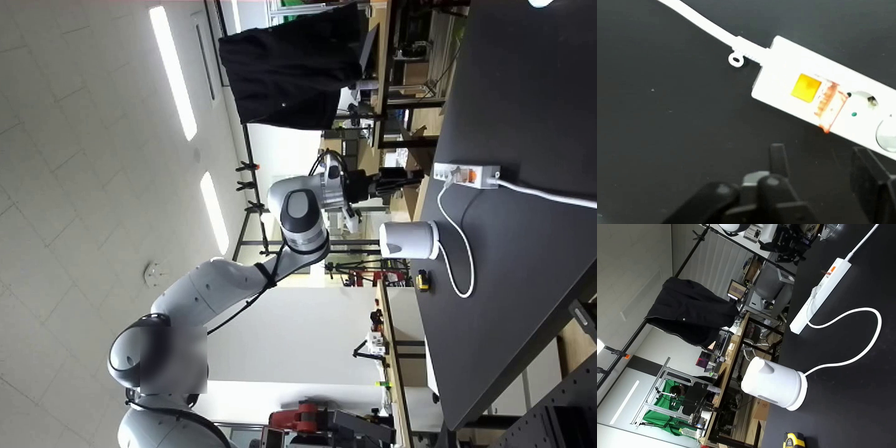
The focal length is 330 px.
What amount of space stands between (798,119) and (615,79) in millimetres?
180

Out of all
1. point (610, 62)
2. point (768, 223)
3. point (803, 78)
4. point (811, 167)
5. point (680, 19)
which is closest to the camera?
point (768, 223)

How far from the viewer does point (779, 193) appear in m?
0.12

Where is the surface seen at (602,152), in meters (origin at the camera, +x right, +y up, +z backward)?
(-0.153, -0.044, -0.362)

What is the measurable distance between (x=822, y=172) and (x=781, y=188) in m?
0.23

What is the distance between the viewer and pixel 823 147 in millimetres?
333

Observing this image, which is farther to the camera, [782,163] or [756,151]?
[756,151]

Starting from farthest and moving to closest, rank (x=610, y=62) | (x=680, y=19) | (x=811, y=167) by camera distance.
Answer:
(x=811, y=167) > (x=610, y=62) > (x=680, y=19)

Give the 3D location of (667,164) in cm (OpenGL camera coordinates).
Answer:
(-8.5, -5.7, -36.0)

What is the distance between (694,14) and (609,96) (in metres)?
0.12

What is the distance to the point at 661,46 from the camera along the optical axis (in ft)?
1.02

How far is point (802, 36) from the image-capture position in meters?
0.29

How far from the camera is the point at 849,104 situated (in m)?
0.28

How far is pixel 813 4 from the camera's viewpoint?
28.3cm

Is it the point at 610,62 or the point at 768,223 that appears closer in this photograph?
the point at 768,223

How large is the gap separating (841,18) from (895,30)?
4.8 centimetres

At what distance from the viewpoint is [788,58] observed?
29.0cm

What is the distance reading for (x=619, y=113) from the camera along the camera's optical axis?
34.2cm

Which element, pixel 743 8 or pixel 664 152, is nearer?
pixel 743 8

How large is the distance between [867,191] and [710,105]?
0.683 feet

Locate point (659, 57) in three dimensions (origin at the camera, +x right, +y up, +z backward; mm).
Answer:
(-80, 50, -315)

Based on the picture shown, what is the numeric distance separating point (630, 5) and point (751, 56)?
11.3 cm

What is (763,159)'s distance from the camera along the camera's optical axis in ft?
1.13
